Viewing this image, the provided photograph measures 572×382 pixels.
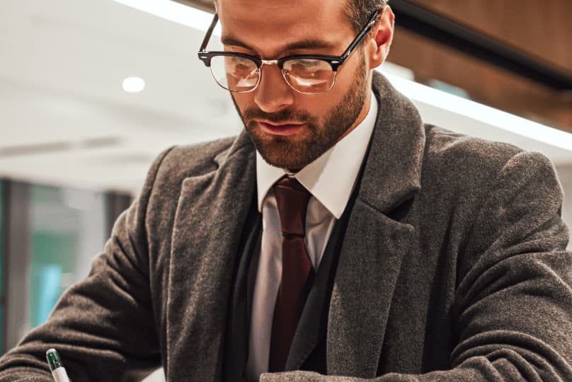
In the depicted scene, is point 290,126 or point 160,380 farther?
point 160,380

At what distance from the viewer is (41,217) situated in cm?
1164

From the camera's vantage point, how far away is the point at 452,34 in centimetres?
644

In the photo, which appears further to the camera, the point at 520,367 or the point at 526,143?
the point at 526,143

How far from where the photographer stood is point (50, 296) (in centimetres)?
1169

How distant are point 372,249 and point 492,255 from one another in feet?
0.46

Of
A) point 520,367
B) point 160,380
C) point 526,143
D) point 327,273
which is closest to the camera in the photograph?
point 520,367

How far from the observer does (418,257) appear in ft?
3.81

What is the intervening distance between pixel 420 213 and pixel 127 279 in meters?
0.44

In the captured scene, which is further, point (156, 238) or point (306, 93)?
point (156, 238)

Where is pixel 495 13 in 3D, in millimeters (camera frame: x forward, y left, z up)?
(6231, -1320, 1126)

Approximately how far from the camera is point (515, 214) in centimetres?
113

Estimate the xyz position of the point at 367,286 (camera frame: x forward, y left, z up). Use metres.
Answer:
(1.14, -0.09, -0.11)

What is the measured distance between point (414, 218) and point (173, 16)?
14.3 ft

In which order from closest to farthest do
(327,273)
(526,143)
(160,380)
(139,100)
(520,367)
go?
(520,367) → (327,273) → (160,380) → (139,100) → (526,143)

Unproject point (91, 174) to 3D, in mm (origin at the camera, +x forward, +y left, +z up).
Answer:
(11216, 2109, 186)

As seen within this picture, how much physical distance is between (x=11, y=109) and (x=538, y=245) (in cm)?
702

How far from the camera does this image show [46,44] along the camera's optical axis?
232 inches

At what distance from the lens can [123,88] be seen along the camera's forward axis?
704 centimetres

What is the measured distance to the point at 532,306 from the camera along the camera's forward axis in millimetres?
1039

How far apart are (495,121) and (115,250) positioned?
22.1ft

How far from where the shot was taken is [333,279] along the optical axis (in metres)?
1.19

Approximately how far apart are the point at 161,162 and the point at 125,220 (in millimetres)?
97
